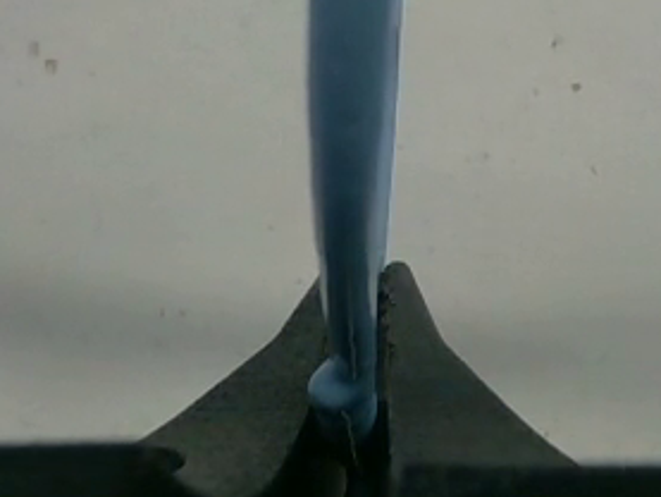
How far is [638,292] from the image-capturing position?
1.471 feet

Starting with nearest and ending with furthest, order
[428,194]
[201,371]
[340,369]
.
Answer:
[340,369], [201,371], [428,194]

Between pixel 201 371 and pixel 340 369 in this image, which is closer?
pixel 340 369

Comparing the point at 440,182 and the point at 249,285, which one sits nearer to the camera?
the point at 249,285

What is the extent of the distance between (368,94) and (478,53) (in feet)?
1.370

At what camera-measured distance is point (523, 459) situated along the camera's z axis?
81mm

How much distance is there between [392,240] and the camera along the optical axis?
16.96 inches

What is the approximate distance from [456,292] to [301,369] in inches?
12.97

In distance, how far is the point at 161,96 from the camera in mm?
429

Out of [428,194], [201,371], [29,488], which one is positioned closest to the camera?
[29,488]

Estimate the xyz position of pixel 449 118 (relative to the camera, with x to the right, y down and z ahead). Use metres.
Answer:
(0.059, -0.065, 0.456)

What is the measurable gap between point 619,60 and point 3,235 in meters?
0.319

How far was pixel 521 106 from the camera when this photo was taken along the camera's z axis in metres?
0.467

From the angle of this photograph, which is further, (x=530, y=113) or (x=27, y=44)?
(x=530, y=113)

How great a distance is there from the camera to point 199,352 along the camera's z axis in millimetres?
399

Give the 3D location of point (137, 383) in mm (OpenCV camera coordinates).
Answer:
(-78, 54, 391)

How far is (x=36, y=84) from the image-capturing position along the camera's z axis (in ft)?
1.377

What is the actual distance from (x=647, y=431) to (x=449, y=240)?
0.128 meters

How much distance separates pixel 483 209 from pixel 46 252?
0.649ft

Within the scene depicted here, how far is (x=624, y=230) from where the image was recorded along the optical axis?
0.457m

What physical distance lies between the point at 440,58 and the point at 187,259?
16.4 cm

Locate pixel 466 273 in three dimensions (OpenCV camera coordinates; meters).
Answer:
(0.064, 0.011, 0.433)

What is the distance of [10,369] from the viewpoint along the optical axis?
0.383m
